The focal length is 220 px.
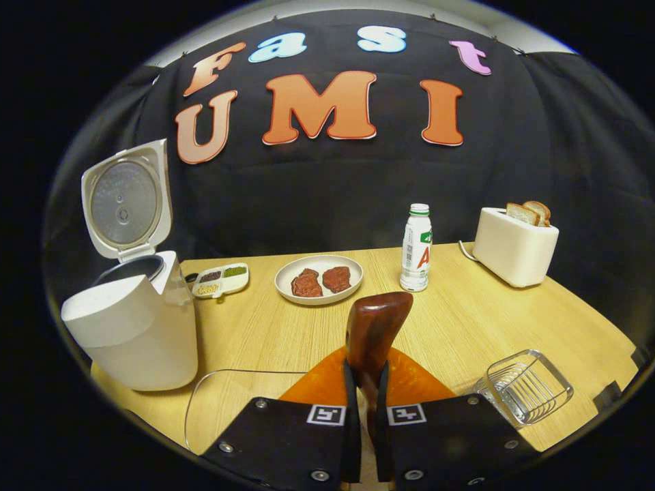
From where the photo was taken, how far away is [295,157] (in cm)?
64.9

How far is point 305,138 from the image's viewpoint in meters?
0.62

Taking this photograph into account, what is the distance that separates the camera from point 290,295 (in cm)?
41.6

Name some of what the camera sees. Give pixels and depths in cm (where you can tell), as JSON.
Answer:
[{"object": "wooden table", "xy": [471, 320], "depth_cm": 28.8}, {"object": "small bottle", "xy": [417, 247], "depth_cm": 38.0}, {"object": "wire chopstick holder", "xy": [529, 385]}, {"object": "cooker", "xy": [130, 334]}, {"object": "dark wooden spoon", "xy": [373, 331], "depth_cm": 8.0}, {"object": "divided condiment dish", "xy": [220, 280], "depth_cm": 53.7}]

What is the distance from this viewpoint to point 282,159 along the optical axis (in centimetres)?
65.3

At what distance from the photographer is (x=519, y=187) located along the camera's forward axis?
598 mm

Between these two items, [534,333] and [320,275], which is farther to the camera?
[320,275]

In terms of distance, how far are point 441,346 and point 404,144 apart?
65.1 cm

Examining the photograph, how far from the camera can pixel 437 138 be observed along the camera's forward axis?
578mm

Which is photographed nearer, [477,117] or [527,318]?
[527,318]

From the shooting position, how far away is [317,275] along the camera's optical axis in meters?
0.52

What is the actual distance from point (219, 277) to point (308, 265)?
260 millimetres

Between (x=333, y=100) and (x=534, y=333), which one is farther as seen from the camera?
(x=333, y=100)

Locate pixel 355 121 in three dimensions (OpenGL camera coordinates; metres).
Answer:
(0.071, 0.445, -0.582)

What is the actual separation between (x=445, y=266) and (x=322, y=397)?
52.3cm

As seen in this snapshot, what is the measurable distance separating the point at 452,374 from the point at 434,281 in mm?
275

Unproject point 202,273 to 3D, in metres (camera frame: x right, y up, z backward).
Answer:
(-0.390, -0.094, -0.590)

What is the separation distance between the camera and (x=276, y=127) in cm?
60.4
